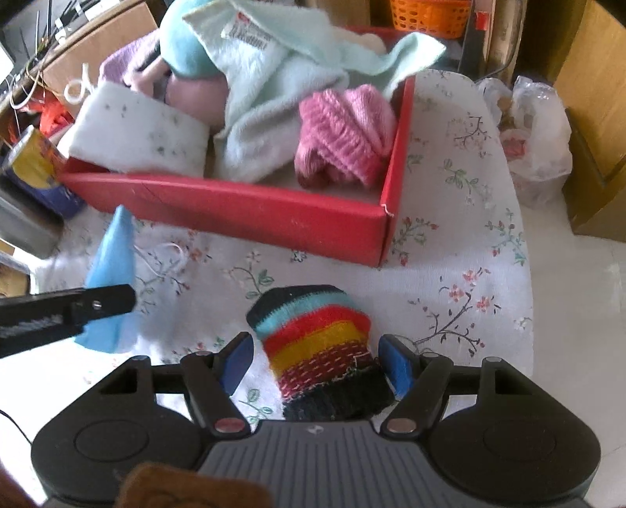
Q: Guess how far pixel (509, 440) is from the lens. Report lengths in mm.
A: 44 millimeters
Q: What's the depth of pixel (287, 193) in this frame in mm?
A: 127 millimeters
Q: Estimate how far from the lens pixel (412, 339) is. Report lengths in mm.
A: 164 millimeters
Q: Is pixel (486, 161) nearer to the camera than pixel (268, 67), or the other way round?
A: pixel (268, 67)
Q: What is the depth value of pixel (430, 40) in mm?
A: 131 millimeters
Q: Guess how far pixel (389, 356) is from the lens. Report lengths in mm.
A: 121 millimeters
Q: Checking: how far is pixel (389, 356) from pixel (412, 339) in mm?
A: 51 millimeters
